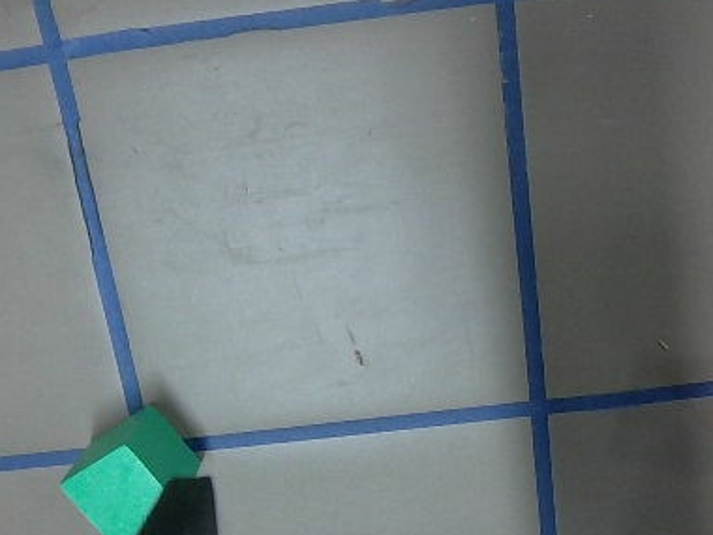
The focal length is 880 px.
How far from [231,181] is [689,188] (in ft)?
0.825

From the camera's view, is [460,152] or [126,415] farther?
[126,415]

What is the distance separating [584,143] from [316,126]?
14.5 centimetres

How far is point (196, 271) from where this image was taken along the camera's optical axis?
506 mm

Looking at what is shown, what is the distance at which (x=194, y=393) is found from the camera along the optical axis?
52.8 cm

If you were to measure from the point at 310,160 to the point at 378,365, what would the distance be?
12.6 centimetres

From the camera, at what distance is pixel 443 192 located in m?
0.482

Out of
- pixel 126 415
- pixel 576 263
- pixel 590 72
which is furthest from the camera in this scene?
pixel 126 415

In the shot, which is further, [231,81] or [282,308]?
[282,308]

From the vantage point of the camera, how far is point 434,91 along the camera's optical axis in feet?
1.530

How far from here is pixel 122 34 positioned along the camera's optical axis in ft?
1.544

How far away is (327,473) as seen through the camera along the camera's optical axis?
21.15 inches

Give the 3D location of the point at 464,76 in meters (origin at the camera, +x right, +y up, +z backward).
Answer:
(0.057, 0.101, -0.463)

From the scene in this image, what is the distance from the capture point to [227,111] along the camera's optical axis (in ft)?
1.568

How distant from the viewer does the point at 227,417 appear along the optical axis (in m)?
0.531

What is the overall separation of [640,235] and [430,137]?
0.129m

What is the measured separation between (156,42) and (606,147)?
0.806 ft

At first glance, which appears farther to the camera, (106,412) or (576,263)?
(106,412)

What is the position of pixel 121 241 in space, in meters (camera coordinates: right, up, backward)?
(-0.132, 0.015, -0.504)

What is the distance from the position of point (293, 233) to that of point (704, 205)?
0.228 meters

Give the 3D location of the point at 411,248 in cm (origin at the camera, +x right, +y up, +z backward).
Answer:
(3.1, 1.1, -49.2)

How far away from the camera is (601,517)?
53.3 centimetres

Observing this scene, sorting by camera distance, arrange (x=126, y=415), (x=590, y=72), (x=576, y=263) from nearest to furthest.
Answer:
1. (x=590, y=72)
2. (x=576, y=263)
3. (x=126, y=415)
